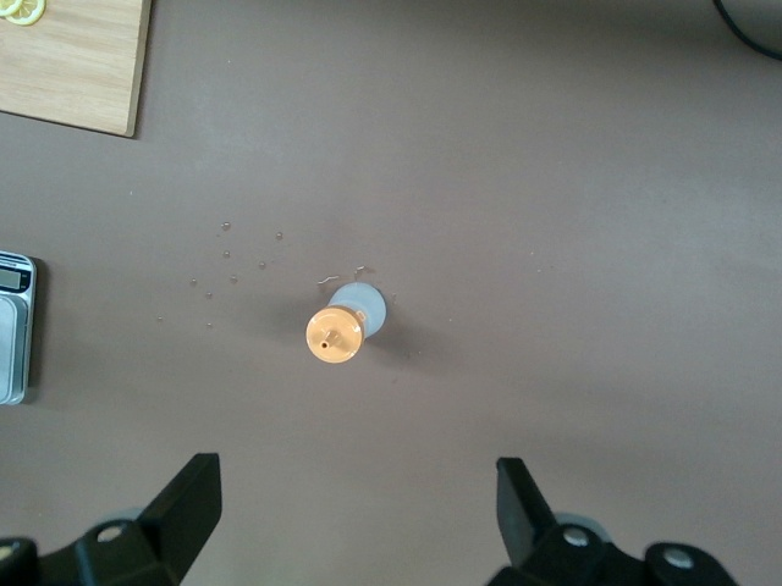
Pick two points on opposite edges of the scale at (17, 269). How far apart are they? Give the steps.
True size ≈ 19.8 cm
Edges: (17, 254), (17, 403)
Size in pixels = 403 − 254 = 149 px
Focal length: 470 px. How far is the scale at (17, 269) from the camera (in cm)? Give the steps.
Distance = focal length × true size ÷ size in pixels = 470 × 19.8 ÷ 149 = 62.5 cm
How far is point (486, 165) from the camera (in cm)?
57.0
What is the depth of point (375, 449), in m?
0.62
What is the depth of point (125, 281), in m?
0.62
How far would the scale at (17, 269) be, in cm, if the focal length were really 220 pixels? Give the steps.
Distance = focal length × true size ÷ size in pixels = 220 × 19.8 ÷ 149 = 29.2 cm
